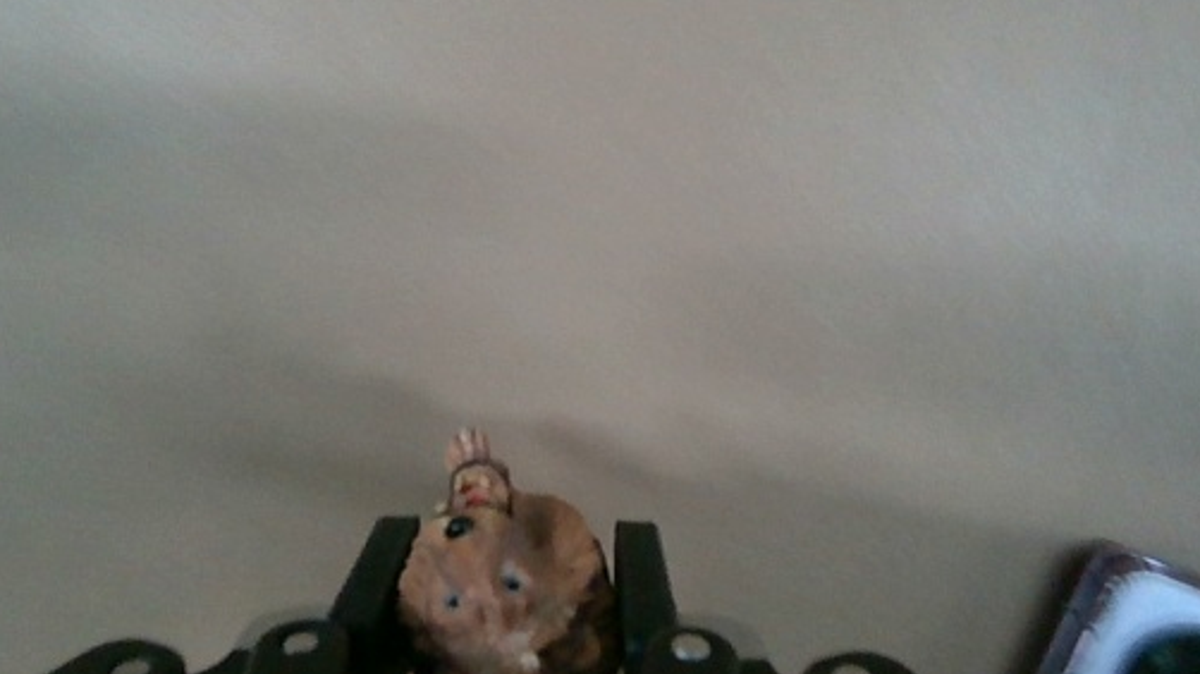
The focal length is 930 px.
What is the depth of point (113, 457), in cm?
22.8
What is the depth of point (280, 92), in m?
0.216
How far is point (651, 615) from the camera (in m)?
0.129
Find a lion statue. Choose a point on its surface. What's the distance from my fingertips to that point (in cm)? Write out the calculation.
Where the fingertips would meet: pixel (515, 611), depth ≈ 16.4 cm
Lion statue: pixel (500, 596), depth ≈ 12.4 cm
Forward = object depth − fingertip depth = 12.4 − 16.4 = -4.0 cm
Right of the fingertips ≈ 0.1 cm
Down from the fingertips ≈ -1.7 cm
Total distance = √(forward² + right² + down²) = √((-4.0)² + 0.1² + (-1.7)²) = 4.3 cm
